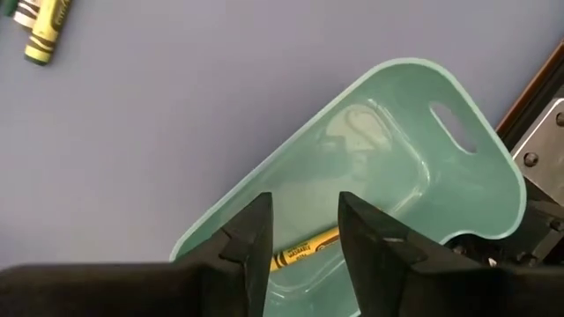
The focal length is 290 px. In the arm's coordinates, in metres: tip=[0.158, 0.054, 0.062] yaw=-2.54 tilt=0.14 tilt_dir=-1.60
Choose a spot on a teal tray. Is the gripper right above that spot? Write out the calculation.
Teal tray: pixel (374, 149)
Going straight down, the gripper lands at: (290, 160)
Offset right in the image ≈ 0.053 m
Offset up in the image ≈ 0.006 m
Image right, in the arm's axes = (cos(yaw), sin(yaw)) = (cos(-2.54), sin(-2.54)) = (-0.824, -0.566)
Image up, in the arm's axes = (-sin(yaw), cos(yaw)) = (0.566, -0.824)
Move = offset right · image right + offset up · image up = 0.053 · (-0.824, -0.566) + 0.006 · (0.566, -0.824) = (-0.040, -0.035) m
Goal = tip + move = (0.158, 0.054) + (-0.040, -0.035) = (0.118, 0.019) m
Distance to move = √((-0.040)² + (-0.035)²) = 0.053 m
Lined up (within 0.02 m)? 0.053 ≥ 0.02, so no
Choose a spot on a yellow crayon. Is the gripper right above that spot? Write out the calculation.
Yellow crayon: pixel (298, 252)
Going straight down, the gripper lands at: (290, 160)
Offset right in the image ≈ 0.004 m
Offset up in the image ≈ -0.056 m
Image right, in the arm's axes = (cos(yaw), sin(yaw)) = (cos(-2.54), sin(-2.54)) = (-0.824, -0.566)
Image up, in the arm's axes = (-sin(yaw), cos(yaw)) = (0.566, -0.824)
Move = offset right · image right + offset up · image up = 0.004 · (-0.824, -0.566) + (-0.056) · (0.566, -0.824) = (-0.035, 0.044) m
Goal = tip + move = (0.158, 0.054) + (-0.035, 0.044) = (0.123, 0.098) m
Distance to move = √((-0.035)² + 0.044²) = 0.056 m
Lined up (within 0.02 m)? 0.056 ≥ 0.02, so no
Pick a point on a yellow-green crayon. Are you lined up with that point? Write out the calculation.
Yellow-green crayon: pixel (40, 53)
Going straight down, the gripper lands at: (290, 160)
Offset right in the image ≈ -0.129 m
Offset up in the image ≈ 0.061 m
Image right, in the arm's axes = (cos(yaw), sin(yaw)) = (cos(-2.54), sin(-2.54)) = (-0.824, -0.566)
Image up, in the arm's axes = (-sin(yaw), cos(yaw)) = (0.566, -0.824)
Move = offset right · image right + offset up · image up = -0.129 · (-0.824, -0.566) + 0.061 · (0.566, -0.824) = (0.141, 0.023) m
Goal = tip + move = (0.158, 0.054) + (0.141, 0.023) = (0.299, 0.077) m
Distance to move = √(0.141² + 0.023²) = 0.143 m
Lined up (within 0.02 m)? 0.143 ≥ 0.02, so no
